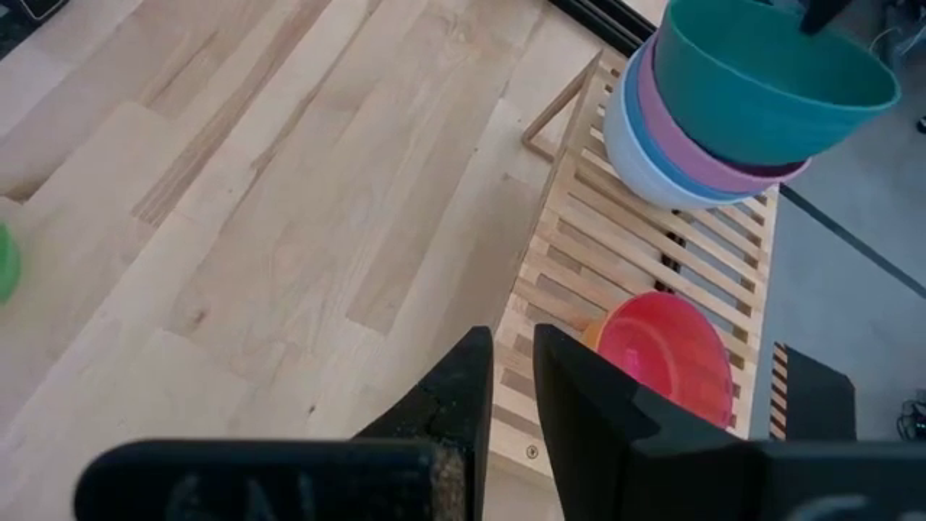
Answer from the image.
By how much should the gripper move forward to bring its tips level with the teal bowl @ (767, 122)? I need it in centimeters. ~19.9 centimeters
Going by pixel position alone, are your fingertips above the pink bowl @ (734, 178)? no
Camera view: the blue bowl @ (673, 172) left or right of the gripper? right
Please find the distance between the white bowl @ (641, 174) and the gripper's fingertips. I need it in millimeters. ~302 millimeters
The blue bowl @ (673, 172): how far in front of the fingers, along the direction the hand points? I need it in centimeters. ~25.3 centimeters
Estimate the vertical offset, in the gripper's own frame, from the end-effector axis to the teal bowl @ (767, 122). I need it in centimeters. up by 3.6 centimeters
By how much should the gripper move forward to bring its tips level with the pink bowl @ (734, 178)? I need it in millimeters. ~228 millimeters
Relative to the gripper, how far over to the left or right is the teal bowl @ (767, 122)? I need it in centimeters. right by 17.3 centimeters
